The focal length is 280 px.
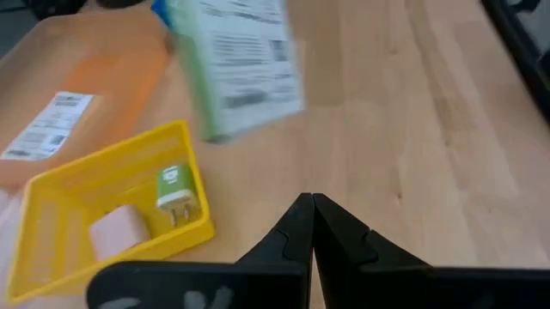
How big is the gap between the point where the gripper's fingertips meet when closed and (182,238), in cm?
14.0

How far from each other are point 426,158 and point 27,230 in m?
0.355

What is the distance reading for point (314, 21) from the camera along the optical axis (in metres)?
0.414

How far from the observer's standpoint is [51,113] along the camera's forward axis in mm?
366

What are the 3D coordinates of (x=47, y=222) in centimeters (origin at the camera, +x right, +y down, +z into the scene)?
(-20.3, 5.8, 24.2)

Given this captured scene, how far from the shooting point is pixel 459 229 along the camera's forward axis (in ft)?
0.745

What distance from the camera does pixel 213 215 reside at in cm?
26.8

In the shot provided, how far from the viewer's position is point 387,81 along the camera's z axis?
0.327 metres

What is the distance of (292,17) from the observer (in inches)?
16.88

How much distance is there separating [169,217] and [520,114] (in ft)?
1.195

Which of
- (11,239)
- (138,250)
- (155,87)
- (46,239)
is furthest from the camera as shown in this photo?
(155,87)

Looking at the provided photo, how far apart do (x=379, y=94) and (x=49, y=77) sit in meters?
0.476

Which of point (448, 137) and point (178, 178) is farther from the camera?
point (448, 137)

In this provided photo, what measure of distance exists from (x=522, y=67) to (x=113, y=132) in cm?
48.2

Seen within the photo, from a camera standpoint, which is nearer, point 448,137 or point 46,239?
point 46,239

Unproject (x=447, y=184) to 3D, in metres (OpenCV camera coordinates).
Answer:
(0.154, 0.024, 0.250)

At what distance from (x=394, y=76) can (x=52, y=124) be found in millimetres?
432

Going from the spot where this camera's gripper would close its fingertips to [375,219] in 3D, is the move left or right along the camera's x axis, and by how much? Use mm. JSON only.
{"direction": "right", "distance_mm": 76}

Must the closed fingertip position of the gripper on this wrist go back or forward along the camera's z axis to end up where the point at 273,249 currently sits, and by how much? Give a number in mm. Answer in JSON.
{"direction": "back", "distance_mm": 47}

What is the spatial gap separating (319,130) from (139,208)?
0.205 metres

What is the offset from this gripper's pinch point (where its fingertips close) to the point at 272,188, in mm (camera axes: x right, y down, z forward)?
(-15, 11, 165)

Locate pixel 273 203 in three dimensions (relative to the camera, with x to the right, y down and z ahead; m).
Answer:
(-0.004, 0.044, 0.265)

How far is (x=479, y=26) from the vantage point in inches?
13.99

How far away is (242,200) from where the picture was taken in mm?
272

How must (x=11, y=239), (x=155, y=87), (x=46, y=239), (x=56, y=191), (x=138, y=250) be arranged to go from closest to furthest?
(x=138, y=250)
(x=46, y=239)
(x=56, y=191)
(x=11, y=239)
(x=155, y=87)

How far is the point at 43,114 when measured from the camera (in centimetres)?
36.8
